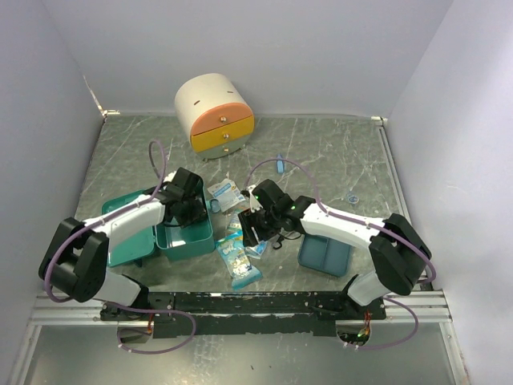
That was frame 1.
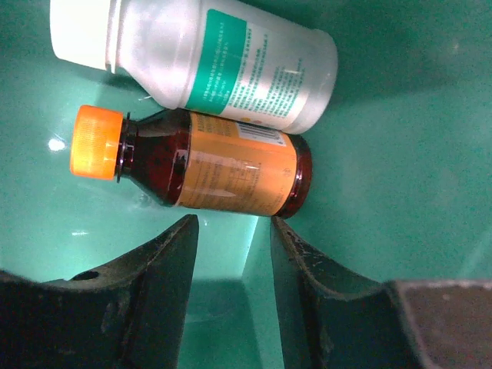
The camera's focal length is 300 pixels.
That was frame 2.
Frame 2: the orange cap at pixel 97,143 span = 1 in
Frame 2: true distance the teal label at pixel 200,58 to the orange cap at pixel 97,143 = 2 in
